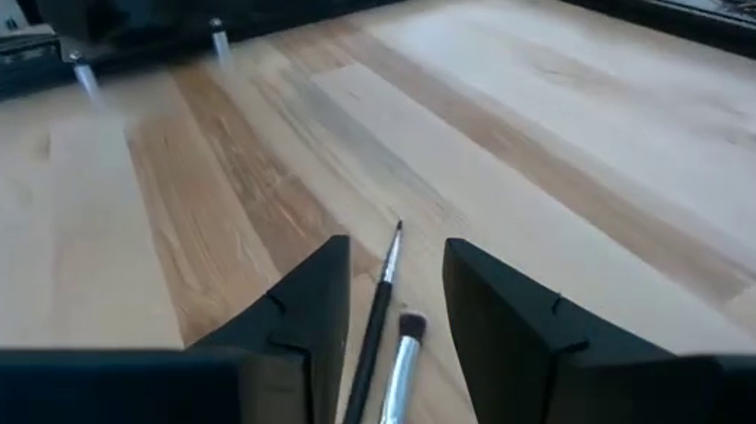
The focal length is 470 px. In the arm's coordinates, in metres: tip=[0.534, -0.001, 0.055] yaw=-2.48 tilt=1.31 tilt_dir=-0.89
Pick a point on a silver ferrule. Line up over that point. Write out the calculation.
Silver ferrule: pixel (409, 346)
Where the gripper would land: (405, 401)
Error right in the image ≈ 0.003 m
Error up in the image ≈ 0.018 m
Image right, in the arm's axes = (cos(yaw), sin(yaw)) = (cos(-2.48), sin(-2.48)) = (-0.789, -0.614)
Image up, in the arm's axes = (-sin(yaw), cos(yaw)) = (0.614, -0.789)
Move = error right · image right + error up · image up = 0.003 · (-0.789, -0.614) + 0.018 · (0.614, -0.789) = (0.009, -0.016) m
Target = tip + move = (0.534, -0.001) + (0.009, -0.016) = (0.543, -0.017) m
Distance to move = √(0.009² + (-0.016)²) = 0.018 m
Lined up already (within 0.02 m)? 0.018 < 0.02, so yes
